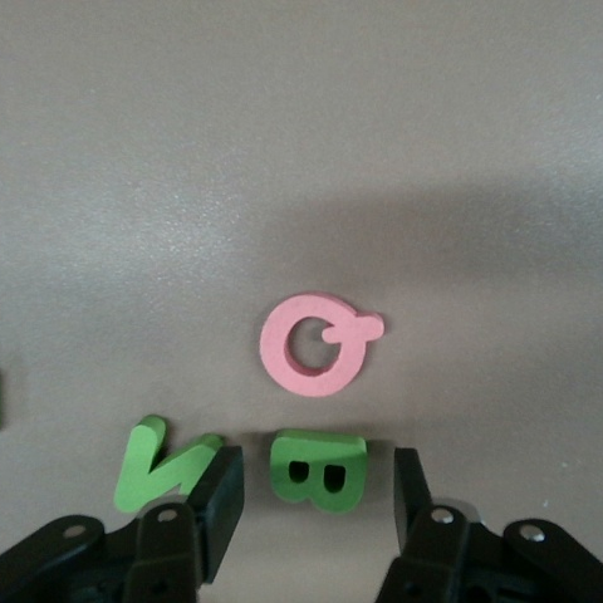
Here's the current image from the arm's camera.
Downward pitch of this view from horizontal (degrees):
80°
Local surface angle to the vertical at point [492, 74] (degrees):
90°
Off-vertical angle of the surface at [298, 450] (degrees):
86°
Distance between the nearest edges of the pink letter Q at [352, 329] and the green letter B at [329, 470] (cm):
1.3 centimetres
